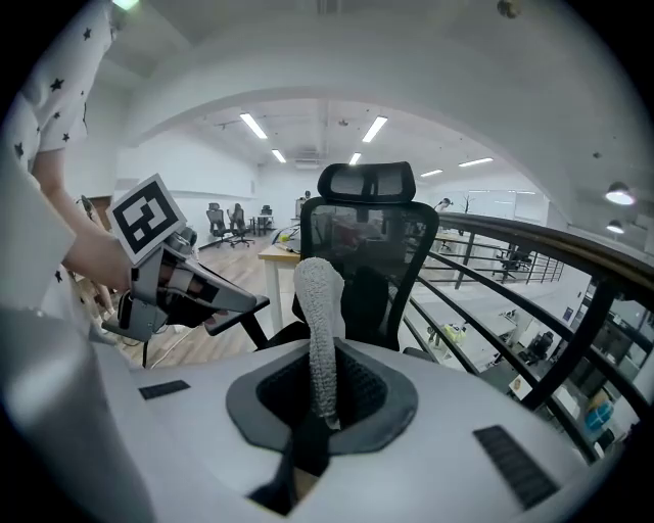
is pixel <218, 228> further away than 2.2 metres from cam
yes

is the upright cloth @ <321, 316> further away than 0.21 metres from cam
no

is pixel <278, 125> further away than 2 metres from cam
yes

